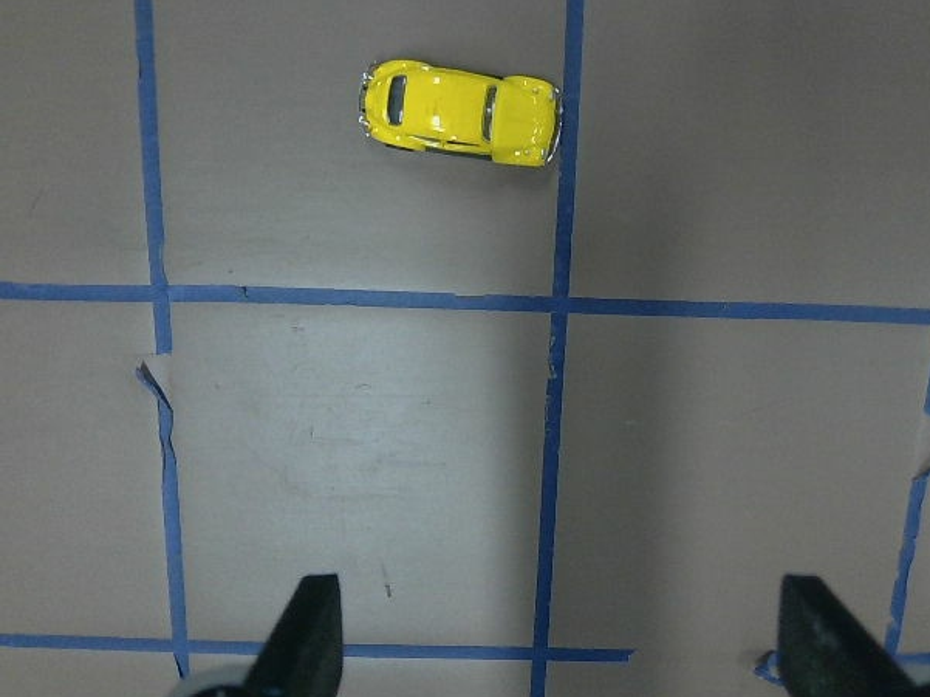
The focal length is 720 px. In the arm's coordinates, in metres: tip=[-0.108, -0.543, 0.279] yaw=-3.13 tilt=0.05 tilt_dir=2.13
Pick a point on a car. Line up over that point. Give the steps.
Car: at (458, 112)
Where the gripper would land: (510, 356)
Offset right in the image ≈ -0.026 m
Offset up in the image ≈ 0.141 m
Image right, in the arm's axes = (cos(yaw), sin(yaw)) = (cos(-3.13), sin(-3.13)) = (-1.000, -0.012)
Image up, in the arm's axes = (-sin(yaw), cos(yaw)) = (0.012, -1.000)
Move = offset right · image right + offset up · image up = -0.026 · (-1.000, -0.012) + 0.141 · (0.012, -1.000) = (0.028, -0.141) m
Goal = tip + move = (-0.108, -0.543) + (0.028, -0.141) = (-0.080, -0.684) m
Length of the move = √(0.028² + (-0.141)²) = 0.144 m
Already lined up (within 0.02 m)? 0.144 ≥ 0.02, so no
